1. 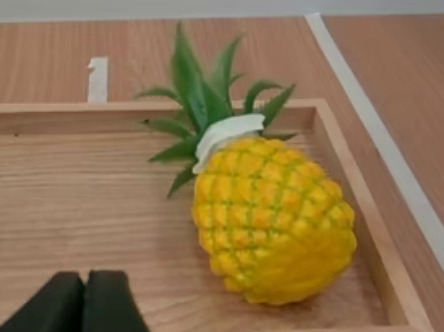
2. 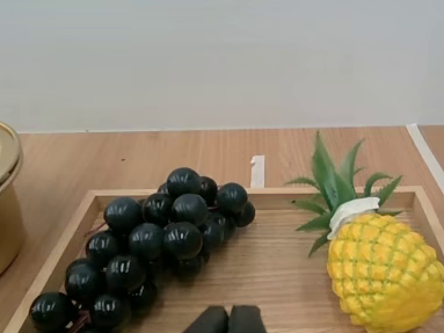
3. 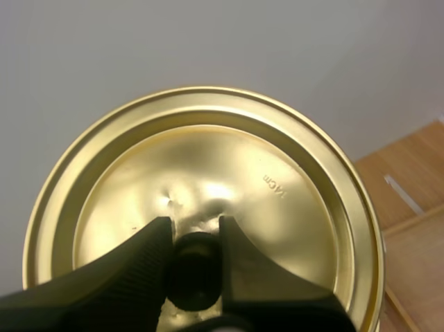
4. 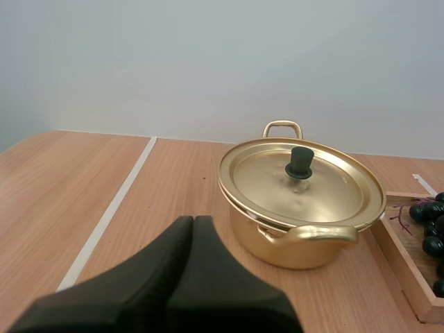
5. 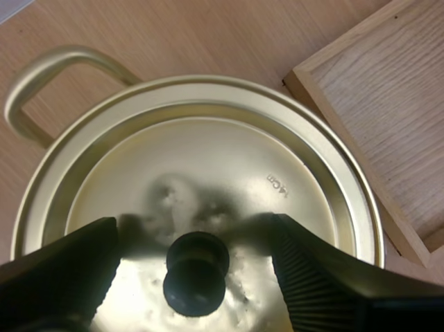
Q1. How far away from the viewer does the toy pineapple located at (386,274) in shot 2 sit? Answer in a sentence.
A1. Seen from the camera, the toy pineapple located at (386,274) in shot 2 lies at a depth of 211 mm.

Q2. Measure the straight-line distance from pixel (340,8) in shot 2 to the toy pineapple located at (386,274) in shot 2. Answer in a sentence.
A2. The toy pineapple located at (386,274) in shot 2 lies at a distance from pixel (340,8) in shot 2 of about 292 mm.

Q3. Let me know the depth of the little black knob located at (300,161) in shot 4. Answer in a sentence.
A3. The estimated depth of the little black knob located at (300,161) in shot 4 from the camera is 273 mm.

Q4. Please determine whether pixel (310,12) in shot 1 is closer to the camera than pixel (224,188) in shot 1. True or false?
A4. False.

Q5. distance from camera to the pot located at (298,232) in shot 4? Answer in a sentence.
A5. The camera sees the pot located at (298,232) in shot 4 at a depth of 209 mm.

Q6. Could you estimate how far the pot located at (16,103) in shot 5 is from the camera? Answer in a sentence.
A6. The estimated depth of the pot located at (16,103) in shot 5 from the camera is 104 mm.

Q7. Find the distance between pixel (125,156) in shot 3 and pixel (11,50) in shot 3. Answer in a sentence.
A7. The vector from pixel (125,156) in shot 3 to pixel (11,50) in shot 3 has a length of 135 mm.

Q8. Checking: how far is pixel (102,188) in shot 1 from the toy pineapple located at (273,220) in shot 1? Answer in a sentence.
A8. The direct distance between pixel (102,188) in shot 1 and the toy pineapple located at (273,220) in shot 1 works out to 113 mm.

